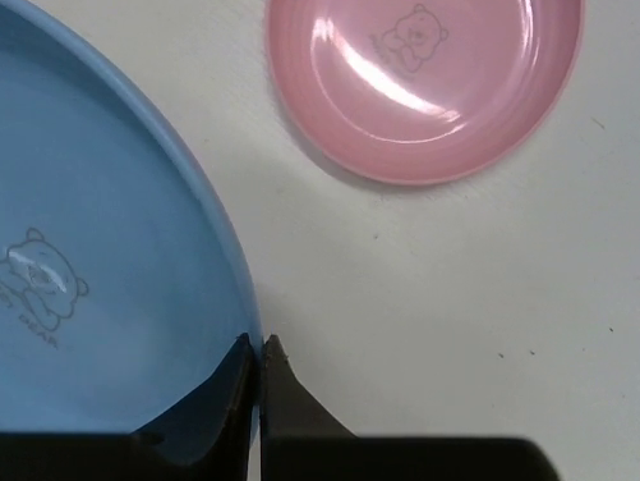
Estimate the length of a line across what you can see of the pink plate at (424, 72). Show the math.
Real span ~ 19.1 cm
Opposite edges: (274, 81), (566, 81)
Span in pixels = 566 - 274 = 292 px
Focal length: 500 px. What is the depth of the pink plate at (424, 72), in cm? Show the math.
Distance = focal length * real span / span in pixels = 500 * 19.1 / 292 = 32.7 cm
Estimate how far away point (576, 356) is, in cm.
36.3
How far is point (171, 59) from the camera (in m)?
0.36
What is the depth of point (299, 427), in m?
0.08
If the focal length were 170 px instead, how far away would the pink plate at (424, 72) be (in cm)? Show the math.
Distance = focal length * real span / span in pixels = 170 * 19.1 / 292 = 11.1 cm
